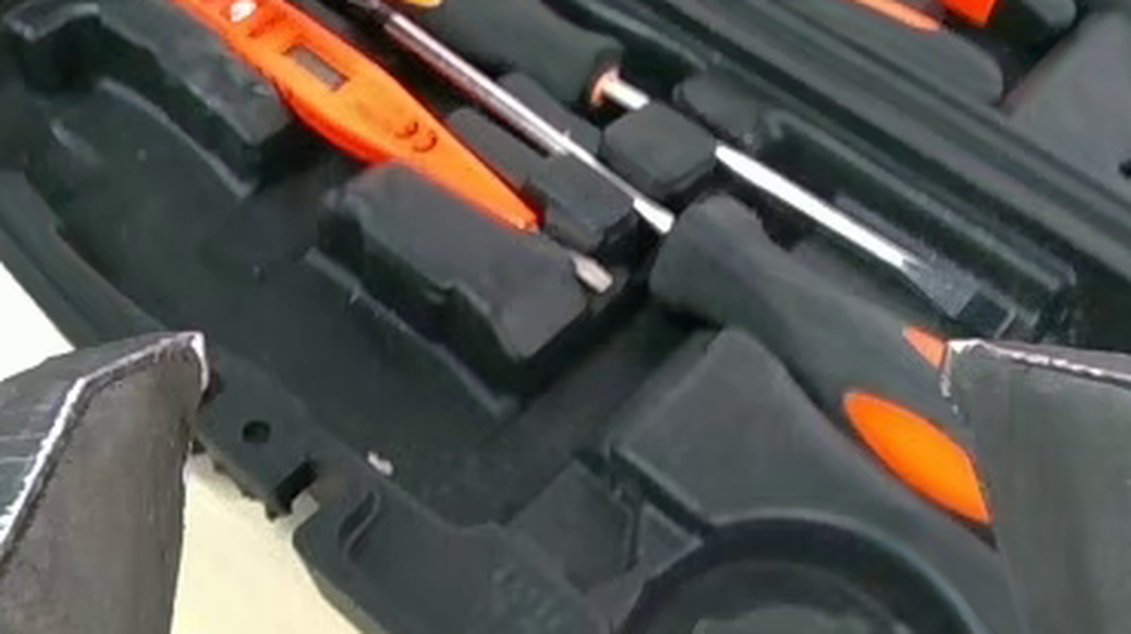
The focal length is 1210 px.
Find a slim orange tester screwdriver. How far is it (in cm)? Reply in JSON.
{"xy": [300, 71], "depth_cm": 25.3}
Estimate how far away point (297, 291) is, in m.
0.240
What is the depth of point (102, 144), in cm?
25.8
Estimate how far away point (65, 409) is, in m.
0.075
